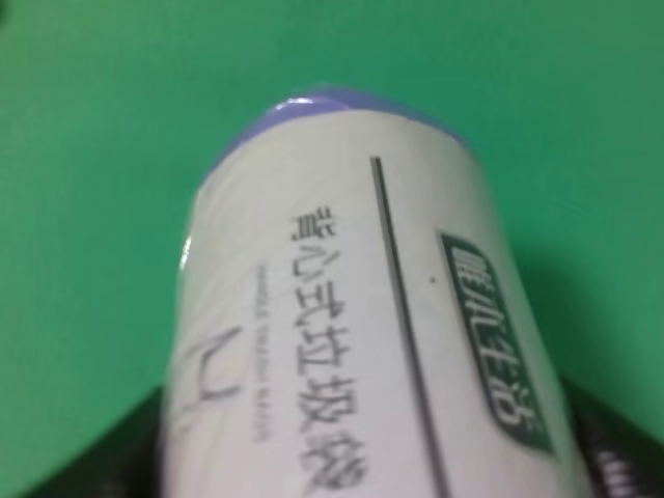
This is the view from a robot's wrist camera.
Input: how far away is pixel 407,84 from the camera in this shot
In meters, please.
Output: About 0.197 m.
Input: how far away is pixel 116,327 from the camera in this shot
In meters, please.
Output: About 0.183 m.
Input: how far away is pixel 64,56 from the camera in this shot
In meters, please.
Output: About 0.208 m.
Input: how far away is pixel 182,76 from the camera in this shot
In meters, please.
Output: About 0.203 m.
